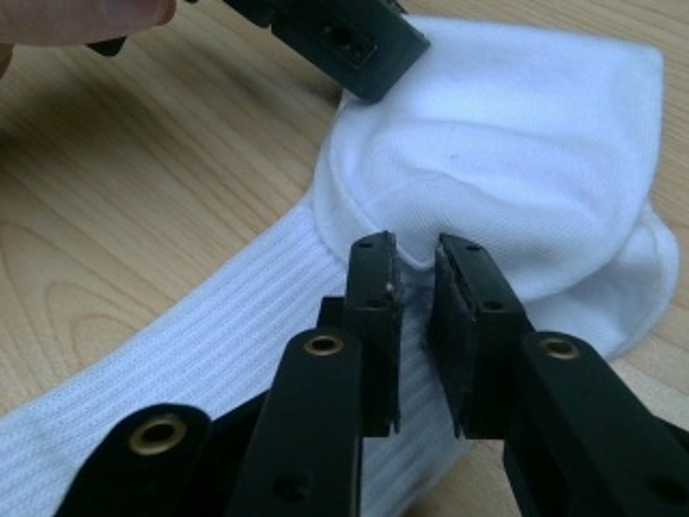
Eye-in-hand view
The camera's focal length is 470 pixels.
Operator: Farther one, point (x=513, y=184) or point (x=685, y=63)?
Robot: point (x=685, y=63)
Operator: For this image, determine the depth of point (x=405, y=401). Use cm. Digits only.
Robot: 9.1
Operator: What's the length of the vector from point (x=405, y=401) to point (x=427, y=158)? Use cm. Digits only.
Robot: 5.1
